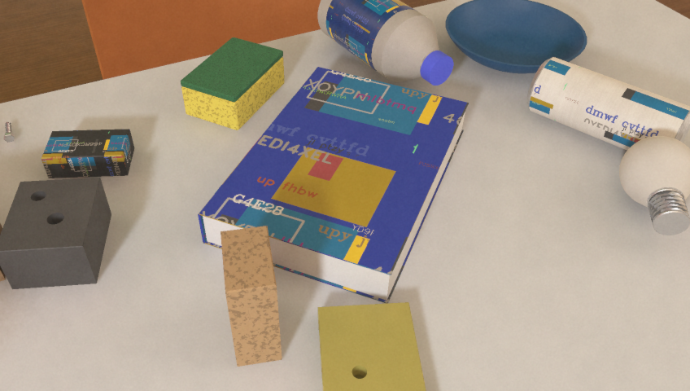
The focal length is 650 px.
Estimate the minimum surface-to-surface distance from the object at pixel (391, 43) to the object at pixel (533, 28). approx. 0.022 m
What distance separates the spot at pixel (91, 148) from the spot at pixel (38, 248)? approx. 0.126 m
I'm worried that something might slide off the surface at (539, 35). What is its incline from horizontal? approx. 26°
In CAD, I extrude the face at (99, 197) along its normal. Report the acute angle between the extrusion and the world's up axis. approx. 89°
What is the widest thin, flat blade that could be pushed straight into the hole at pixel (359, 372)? approx. 0.009 m
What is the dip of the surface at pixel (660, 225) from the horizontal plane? approx. 90°
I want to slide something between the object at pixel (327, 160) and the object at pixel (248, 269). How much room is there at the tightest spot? approx. 0.028 m
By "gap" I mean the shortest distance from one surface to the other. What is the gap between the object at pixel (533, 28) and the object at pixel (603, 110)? approx. 0.008 m
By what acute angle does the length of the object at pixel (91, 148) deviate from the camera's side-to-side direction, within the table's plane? approx. 5°
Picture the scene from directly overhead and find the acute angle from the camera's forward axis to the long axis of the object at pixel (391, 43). approx. 38°
